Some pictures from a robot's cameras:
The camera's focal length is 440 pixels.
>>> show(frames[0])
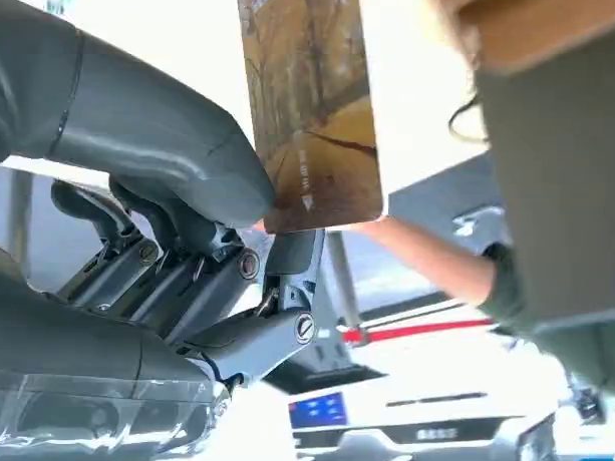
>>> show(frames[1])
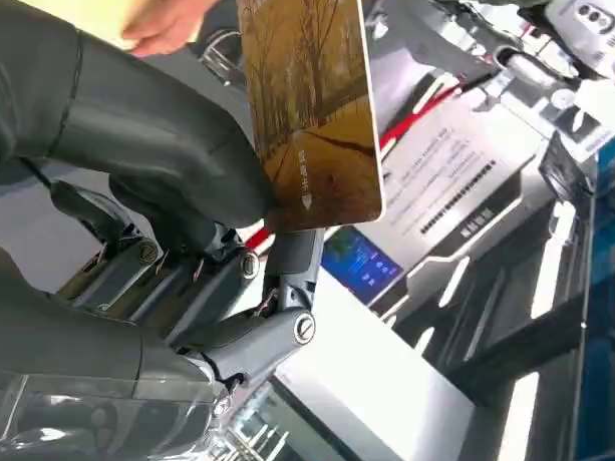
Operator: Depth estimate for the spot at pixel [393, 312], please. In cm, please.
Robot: Its depth is about 593.3 centimetres.
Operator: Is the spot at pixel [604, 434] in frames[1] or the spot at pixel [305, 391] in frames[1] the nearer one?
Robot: The spot at pixel [604, 434] in frames[1] is nearer.
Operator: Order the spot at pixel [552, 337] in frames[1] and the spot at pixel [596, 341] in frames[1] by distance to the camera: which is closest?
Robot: That's the spot at pixel [596, 341] in frames[1].
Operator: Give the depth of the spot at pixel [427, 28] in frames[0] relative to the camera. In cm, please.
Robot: Depth: 35.0 centimetres.
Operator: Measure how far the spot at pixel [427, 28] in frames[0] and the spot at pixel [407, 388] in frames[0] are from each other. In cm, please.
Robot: It's about 604.8 centimetres.
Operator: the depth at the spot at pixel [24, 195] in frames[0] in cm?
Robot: Looks like 127.3 centimetres.
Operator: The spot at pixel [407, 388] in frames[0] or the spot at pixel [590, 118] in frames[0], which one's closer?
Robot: The spot at pixel [590, 118] in frames[0], by the look of it.
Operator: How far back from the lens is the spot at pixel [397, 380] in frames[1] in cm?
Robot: Depth: 349.2 centimetres.
